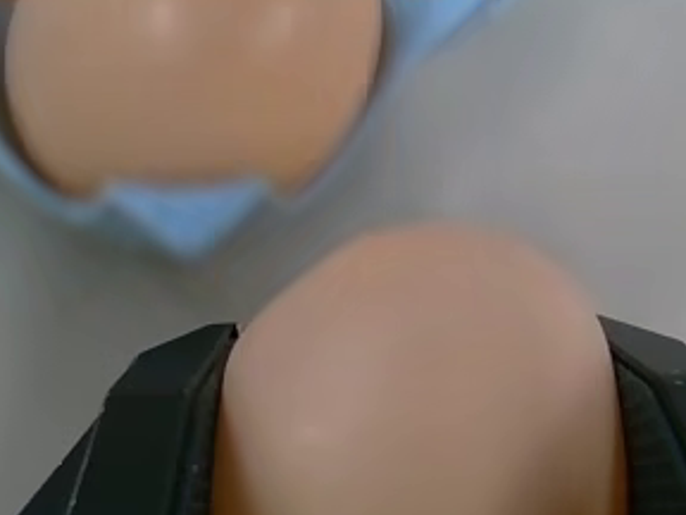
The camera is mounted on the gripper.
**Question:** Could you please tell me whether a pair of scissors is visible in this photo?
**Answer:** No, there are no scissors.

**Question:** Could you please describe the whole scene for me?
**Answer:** A smooth, light brown object that looks like an egg is between two black gripper fingers in the foreground. Another similar object sits in a light blue holder at the upper left. The background is a plain, pale grey surface, and the picture is a little blurry.

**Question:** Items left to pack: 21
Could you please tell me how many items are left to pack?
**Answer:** There are 21 items left to pack.

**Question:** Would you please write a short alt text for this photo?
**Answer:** A brown, egg-like object between black gripper fingers, with another in a light blue holder nearby.

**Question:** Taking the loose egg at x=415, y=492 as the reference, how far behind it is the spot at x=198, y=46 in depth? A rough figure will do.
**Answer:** 39 millimeters

